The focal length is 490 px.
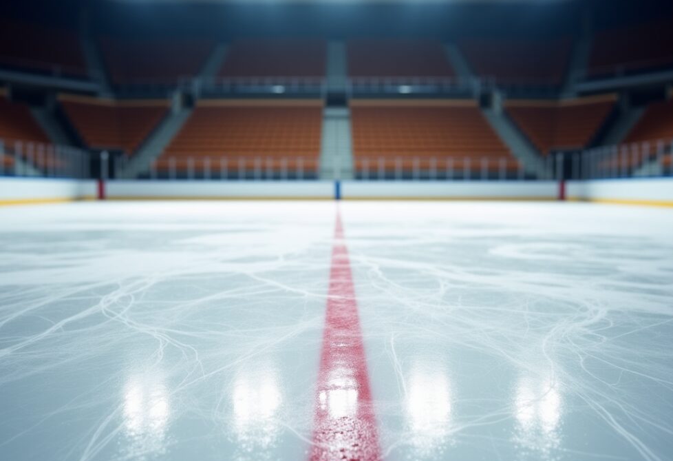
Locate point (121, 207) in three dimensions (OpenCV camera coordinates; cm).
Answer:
(-438, -47, 1002)

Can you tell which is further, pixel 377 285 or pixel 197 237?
pixel 197 237

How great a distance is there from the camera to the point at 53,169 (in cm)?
1340

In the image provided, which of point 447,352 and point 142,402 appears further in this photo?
point 447,352

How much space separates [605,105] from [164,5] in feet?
57.5

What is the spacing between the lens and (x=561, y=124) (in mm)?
18590

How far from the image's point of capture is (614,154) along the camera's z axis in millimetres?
13324

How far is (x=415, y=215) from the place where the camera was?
774 cm

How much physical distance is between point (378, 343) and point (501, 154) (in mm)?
15970

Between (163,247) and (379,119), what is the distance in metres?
15.9

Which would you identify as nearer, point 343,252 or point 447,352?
point 447,352

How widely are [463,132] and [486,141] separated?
37.5 inches

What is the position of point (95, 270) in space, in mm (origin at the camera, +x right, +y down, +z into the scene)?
(-1291, 213, 2638)

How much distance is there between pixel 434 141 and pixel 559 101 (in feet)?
21.0

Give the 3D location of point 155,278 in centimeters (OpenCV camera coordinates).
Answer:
(-88, 23, 239)

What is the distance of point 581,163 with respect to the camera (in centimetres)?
1564

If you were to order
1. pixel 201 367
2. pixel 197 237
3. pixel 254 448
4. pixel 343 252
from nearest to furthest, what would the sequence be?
1. pixel 254 448
2. pixel 201 367
3. pixel 343 252
4. pixel 197 237

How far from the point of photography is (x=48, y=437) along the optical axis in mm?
891

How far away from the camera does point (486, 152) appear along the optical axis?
1624 cm

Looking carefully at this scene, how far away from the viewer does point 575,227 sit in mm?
5528

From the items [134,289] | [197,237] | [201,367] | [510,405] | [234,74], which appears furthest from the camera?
[234,74]

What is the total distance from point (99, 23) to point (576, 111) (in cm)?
1962

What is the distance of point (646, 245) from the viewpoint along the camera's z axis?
3765 millimetres
